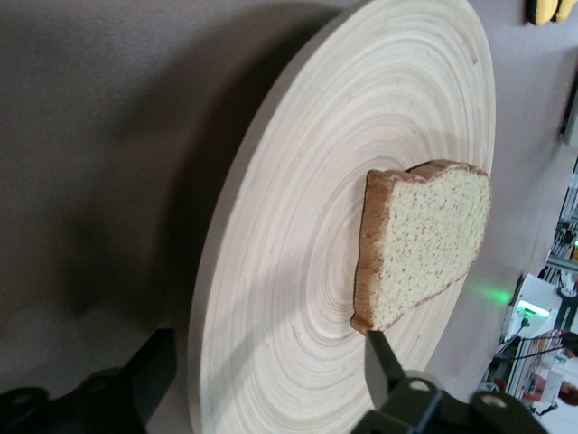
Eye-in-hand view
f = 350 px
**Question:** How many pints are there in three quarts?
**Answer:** Six pints

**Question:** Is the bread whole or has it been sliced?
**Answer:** The bread has been cut into a slice.

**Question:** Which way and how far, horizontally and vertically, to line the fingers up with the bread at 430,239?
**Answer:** right by 4.3 inches and up by 1.6 inches

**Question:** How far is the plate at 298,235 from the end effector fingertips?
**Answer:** ~2.3 inches

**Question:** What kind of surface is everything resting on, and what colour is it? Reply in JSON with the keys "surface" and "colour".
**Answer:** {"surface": "smooth flat tabletop", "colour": "grey"}

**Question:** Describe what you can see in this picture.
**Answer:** A slice of bread with a brown crust sits on a round, pale plate with a swirling ring pattern. Black gripper fingers reach in from the bottom edge. In the background on the right there is a white device with a glowing green light, along with cables and other clutter.

